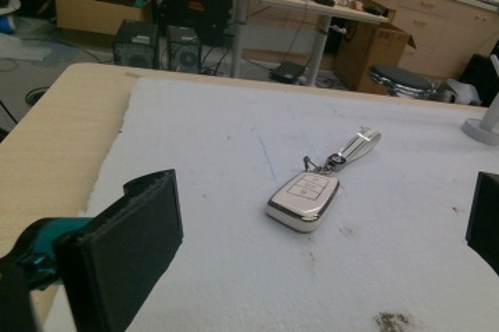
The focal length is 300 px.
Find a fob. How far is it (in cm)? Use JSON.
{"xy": [298, 204], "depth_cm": 22.1}
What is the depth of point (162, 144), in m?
0.27
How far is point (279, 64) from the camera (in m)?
2.60
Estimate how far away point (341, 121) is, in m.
0.40
